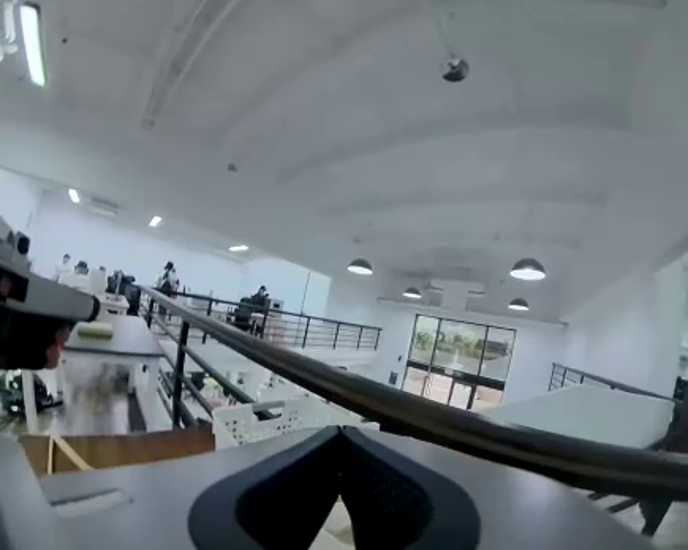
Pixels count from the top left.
Question: Report the depth value at point (473,111).
Answer: approximately 2.35 metres

Question: What's the camera's distance to point (522,184)?
Answer: approximately 3.05 metres

Question: What distance is point (443,410) from the camera at?
Answer: approximately 0.39 metres

Question: Now find how far point (522,184) is from point (443,410).
Answer: approximately 3.99 metres

Question: Which is closer to the camera if you compare point (470,103) and point (299,125)?
Answer: point (470,103)

Question: Find out if point (404,406) is farther than 0.2 metres from the camera
Answer: yep

Question: I want to know how far point (505,207) is from the camera.
Answer: approximately 3.67 metres

Question: What's the 3D distance point (404,406) to point (505,207)?
Answer: approximately 4.43 metres

